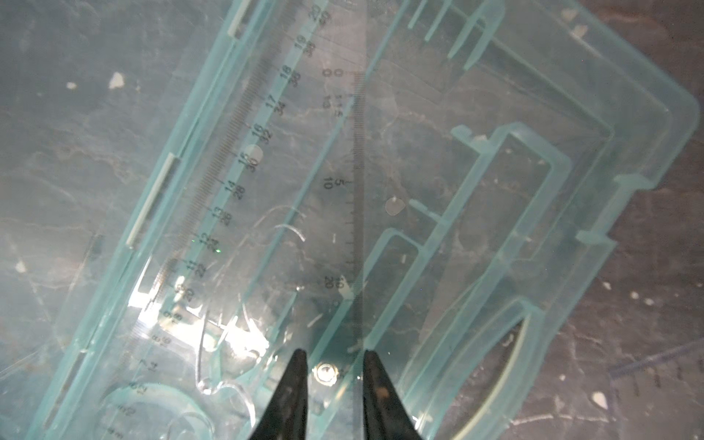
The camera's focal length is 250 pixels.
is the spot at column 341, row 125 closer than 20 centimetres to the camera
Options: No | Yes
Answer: Yes
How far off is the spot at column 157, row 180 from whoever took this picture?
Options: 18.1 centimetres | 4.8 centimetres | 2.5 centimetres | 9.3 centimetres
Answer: 9.3 centimetres
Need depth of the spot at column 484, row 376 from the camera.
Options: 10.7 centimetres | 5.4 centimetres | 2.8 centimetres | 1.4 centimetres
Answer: 10.7 centimetres
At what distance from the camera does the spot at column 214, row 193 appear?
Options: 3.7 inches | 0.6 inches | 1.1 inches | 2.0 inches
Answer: 3.7 inches
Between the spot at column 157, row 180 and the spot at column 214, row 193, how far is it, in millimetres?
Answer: 21 millimetres
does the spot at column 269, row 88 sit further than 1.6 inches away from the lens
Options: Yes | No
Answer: Yes
